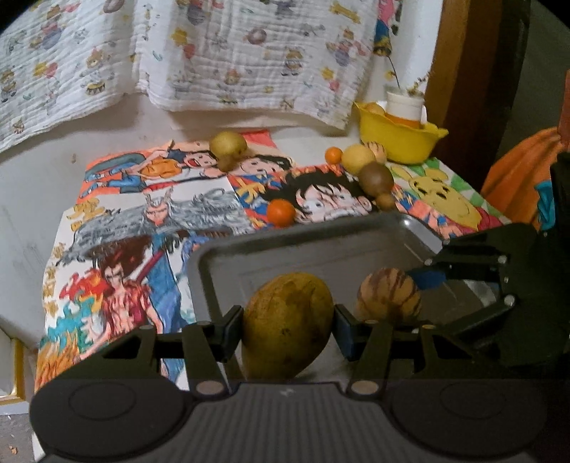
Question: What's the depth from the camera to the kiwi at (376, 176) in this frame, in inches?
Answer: 14.9 inches.

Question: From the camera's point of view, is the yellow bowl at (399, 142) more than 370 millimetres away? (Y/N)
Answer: Y.

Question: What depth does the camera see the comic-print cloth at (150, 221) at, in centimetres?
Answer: 29.1 centimetres.

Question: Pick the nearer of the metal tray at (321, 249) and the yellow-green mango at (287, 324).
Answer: The yellow-green mango.

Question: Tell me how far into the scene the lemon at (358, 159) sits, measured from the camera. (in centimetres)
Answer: 41.7 centimetres.

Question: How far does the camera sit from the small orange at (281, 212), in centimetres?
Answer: 30.5 centimetres.

